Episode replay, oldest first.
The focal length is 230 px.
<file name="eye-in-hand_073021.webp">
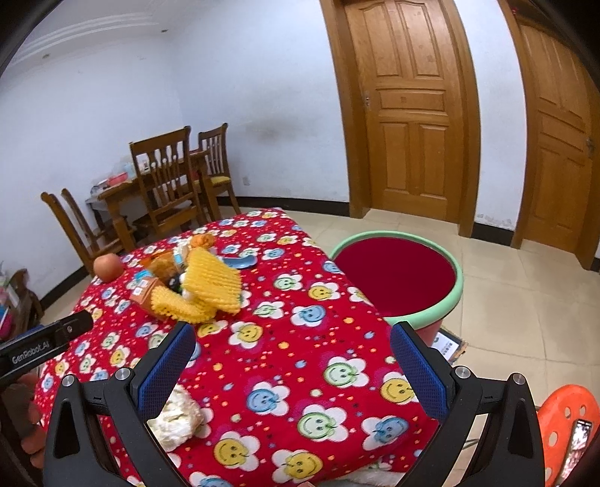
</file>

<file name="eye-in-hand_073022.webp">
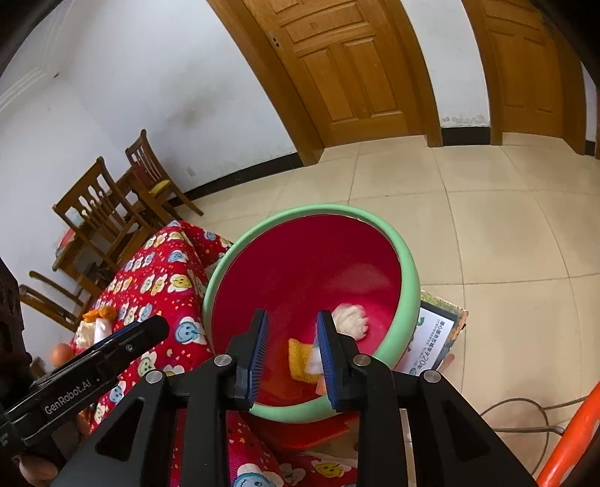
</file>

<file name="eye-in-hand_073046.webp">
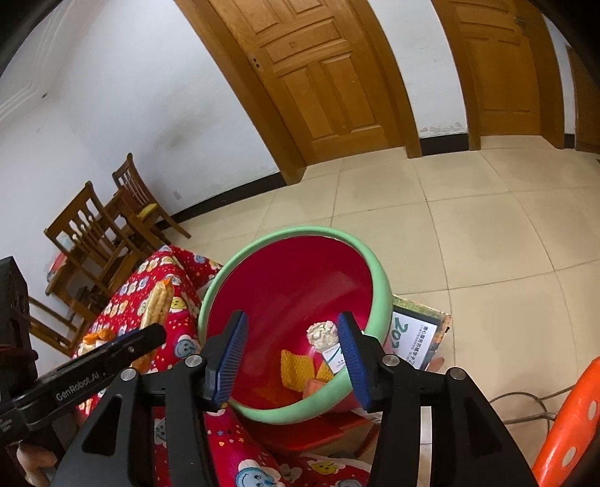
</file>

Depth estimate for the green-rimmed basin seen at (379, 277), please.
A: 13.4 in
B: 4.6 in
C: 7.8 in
C
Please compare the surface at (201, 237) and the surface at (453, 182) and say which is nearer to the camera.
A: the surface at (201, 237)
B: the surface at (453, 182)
B
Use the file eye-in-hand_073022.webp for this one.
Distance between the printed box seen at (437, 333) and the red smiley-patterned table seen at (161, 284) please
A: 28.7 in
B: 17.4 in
B
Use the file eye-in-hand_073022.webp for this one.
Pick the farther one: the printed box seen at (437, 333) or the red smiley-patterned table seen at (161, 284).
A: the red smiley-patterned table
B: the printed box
B
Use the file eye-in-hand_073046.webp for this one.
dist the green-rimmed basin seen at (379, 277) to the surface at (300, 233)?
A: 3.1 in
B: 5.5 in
B
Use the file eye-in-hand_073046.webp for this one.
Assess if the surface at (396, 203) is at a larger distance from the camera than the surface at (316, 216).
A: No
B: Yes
A
